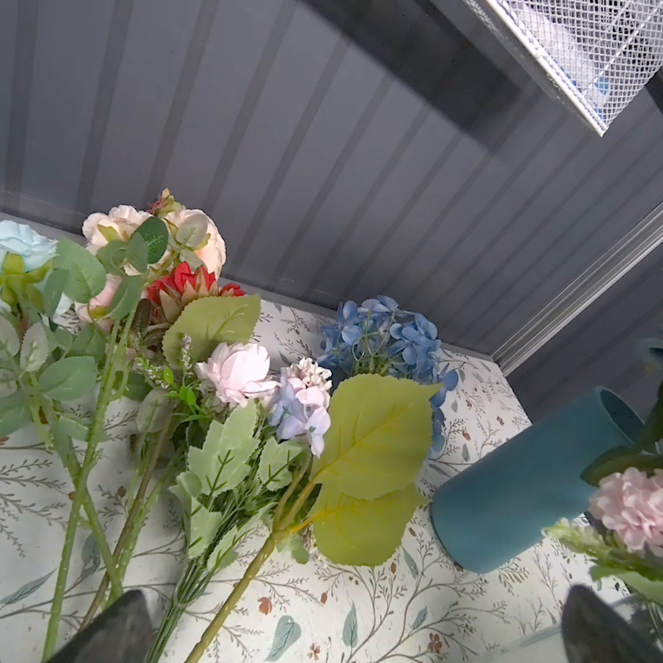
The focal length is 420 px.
If something struck the teal vase on its left as seen in the photo, would the teal vase move toward the edge or the middle of the frame? Answer in JSON.
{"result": "the edge"}
If I push the teal vase from its left side, will it move away from the centre or toward the centre of the photo? Answer in JSON.
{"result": "away from the centre"}
Splitting the photo into two halves along a vertical line through the gripper, is the flowers at (237, 373) missing from the right or left part? Answer in JSON.
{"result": "right"}
